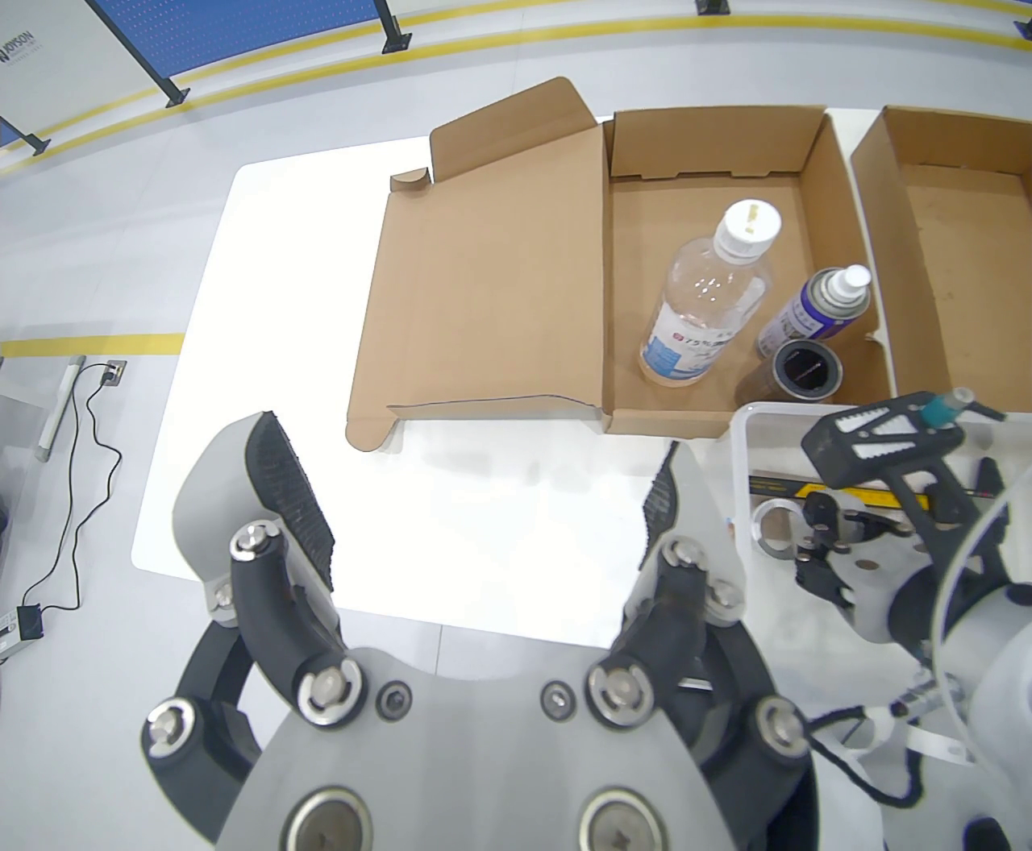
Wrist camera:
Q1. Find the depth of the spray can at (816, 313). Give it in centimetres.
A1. 27.6 cm.

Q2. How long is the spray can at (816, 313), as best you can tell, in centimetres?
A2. Looks like 10.5 cm.

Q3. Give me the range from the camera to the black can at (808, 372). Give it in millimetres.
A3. That's 295 mm.

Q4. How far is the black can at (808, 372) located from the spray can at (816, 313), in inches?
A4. That's roughly 1.8 in.

